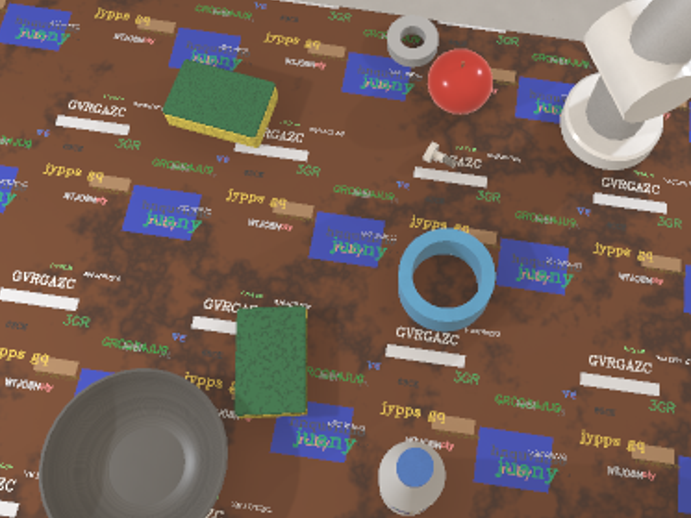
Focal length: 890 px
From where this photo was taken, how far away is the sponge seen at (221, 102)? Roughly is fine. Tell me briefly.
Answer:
It's roughly 1.05 metres from the lens.
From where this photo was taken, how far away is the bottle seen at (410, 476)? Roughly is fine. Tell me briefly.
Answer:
It's roughly 0.72 metres from the lens.
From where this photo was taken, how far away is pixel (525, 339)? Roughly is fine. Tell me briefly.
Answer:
It's roughly 0.98 metres from the lens.
